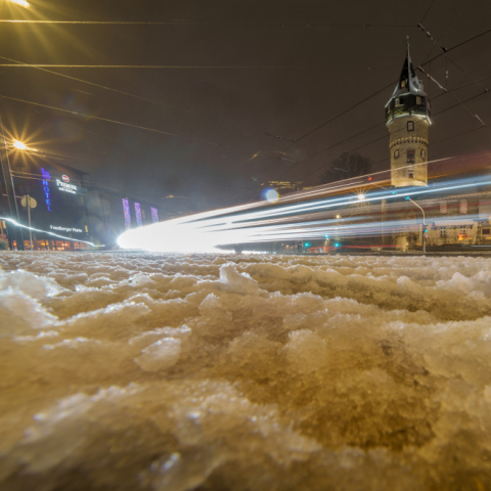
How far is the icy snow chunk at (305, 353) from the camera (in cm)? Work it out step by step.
Endpoints: (305, 329), (305, 372)
True span ≈ 20.0 cm
Span in the image = 372 − 329 = 43 px
Focal length ≈ 220 px
Depth = focal length × true span ÷ span in the image = 220 × 20.0 ÷ 43 = 102.3 cm
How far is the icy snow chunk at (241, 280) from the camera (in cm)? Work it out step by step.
Endpoints: (219, 268), (257, 292)
True span ≈ 41.5 cm
Span in the image = √((257 − 219)² + (292 − 268)²) = 45 px
Depth = focal length × true span ÷ span in the image = 220 × 41.5 ÷ 45 = 202.9 cm
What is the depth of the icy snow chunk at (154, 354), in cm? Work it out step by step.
Endpoints: (135, 362), (180, 340)
True span ≈ 21.5 cm
Span in the image = √((180 − 135)² + (362 − 340)²) = 50 px
Depth = focal length × true span ÷ span in the image = 220 × 21.5 ÷ 50 = 94.6 cm
